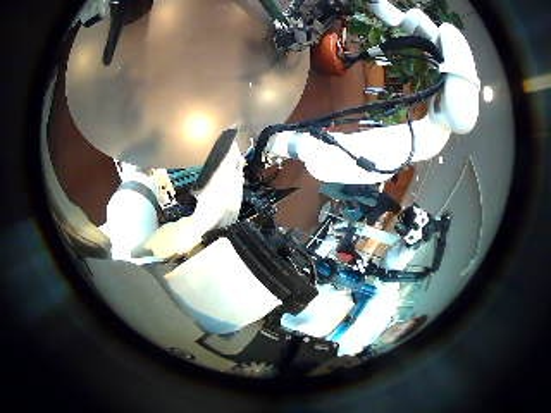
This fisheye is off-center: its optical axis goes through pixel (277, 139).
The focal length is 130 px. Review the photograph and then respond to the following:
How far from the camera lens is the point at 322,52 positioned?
1.547m

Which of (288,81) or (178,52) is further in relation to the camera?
(288,81)

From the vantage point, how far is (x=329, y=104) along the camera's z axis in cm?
226.8

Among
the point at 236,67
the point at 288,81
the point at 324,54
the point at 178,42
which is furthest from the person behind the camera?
the point at 324,54

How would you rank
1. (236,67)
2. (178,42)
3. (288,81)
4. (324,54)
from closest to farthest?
(178,42), (236,67), (288,81), (324,54)

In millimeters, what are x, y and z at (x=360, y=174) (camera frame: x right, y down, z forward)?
(186, 78, 257)

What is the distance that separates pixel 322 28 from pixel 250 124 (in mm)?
402

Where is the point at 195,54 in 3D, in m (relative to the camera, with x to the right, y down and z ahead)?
(-0.193, -0.201, 0.236)

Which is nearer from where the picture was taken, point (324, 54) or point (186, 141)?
point (186, 141)

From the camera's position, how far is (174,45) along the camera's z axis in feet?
0.648

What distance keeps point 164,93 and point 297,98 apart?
43.0cm

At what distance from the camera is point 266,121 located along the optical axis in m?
0.406

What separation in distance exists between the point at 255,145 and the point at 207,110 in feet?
0.549

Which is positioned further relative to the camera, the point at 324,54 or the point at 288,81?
the point at 324,54

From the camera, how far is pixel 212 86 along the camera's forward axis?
28.1 cm

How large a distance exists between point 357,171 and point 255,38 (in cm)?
46.2

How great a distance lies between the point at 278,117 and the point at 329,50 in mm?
1661

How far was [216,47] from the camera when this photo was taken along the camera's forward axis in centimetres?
26.5

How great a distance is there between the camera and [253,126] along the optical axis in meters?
0.377

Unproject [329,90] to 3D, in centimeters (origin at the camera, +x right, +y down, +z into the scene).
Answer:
(96.2, -92.0, 222.8)

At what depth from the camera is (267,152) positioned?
47.7 cm

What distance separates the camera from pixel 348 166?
272 mm

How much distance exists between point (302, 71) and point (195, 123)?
0.448 m
